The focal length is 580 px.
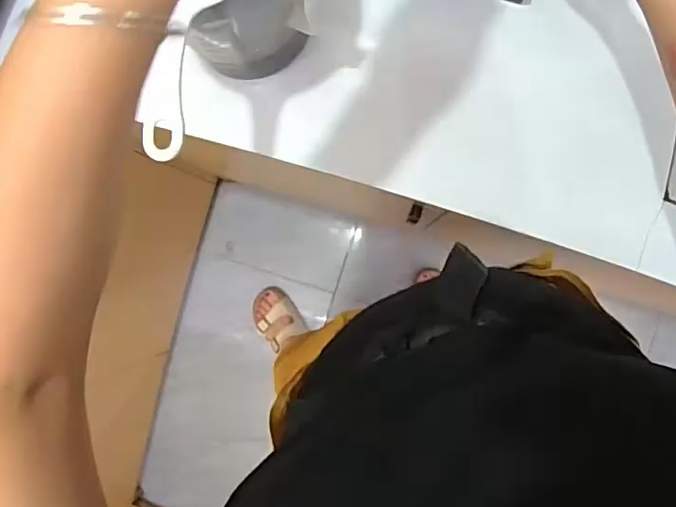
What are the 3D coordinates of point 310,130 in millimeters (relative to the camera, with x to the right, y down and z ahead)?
(-25, -112, 518)

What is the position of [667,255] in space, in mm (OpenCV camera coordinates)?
(318, 2, 494)

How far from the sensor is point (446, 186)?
509 millimetres

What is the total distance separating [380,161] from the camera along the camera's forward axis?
0.513m

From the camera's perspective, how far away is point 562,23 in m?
0.501

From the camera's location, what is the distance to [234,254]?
4.322 ft

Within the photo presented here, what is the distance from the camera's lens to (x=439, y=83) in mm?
514

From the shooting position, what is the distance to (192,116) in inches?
20.44

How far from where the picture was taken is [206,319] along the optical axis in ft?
4.301

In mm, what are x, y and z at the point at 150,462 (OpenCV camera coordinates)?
(-463, 516, 1307)

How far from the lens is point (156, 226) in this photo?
1.211m

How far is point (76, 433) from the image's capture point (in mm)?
215
